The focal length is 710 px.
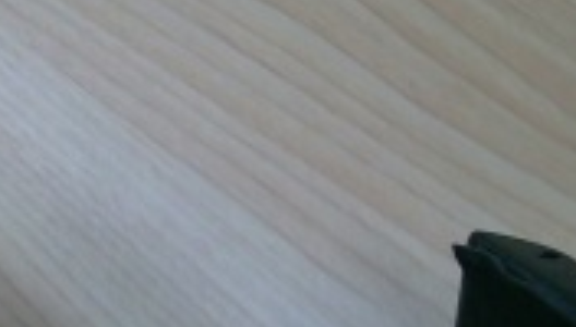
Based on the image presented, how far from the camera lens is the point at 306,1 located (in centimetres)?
15.9

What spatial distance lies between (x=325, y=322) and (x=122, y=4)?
7.5 cm

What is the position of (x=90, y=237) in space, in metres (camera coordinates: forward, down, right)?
(0.115, 0.012, -0.033)

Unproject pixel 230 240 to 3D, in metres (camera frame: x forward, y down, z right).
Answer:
(0.123, 0.013, -0.010)

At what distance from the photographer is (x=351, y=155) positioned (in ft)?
0.462

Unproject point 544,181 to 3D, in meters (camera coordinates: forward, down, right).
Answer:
(0.152, 0.004, 0.050)

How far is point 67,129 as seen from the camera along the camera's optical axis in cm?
12.5

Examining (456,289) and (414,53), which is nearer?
(456,289)

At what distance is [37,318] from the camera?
105 millimetres

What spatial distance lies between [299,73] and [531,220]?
2.08 inches

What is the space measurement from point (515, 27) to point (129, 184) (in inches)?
3.89

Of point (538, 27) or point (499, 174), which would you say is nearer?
point (499, 174)

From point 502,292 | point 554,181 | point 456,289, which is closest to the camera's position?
point 502,292

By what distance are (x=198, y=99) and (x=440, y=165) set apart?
49mm

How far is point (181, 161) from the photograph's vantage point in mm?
128

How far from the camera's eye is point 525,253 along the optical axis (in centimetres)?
9.1

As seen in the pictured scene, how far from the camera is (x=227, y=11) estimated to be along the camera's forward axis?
151 millimetres

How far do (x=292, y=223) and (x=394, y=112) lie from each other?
36 millimetres

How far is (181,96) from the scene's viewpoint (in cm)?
13.6

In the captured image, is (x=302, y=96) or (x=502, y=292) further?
(x=302, y=96)

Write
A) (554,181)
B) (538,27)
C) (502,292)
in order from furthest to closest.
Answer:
(538,27)
(554,181)
(502,292)

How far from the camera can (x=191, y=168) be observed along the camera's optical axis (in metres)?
0.128
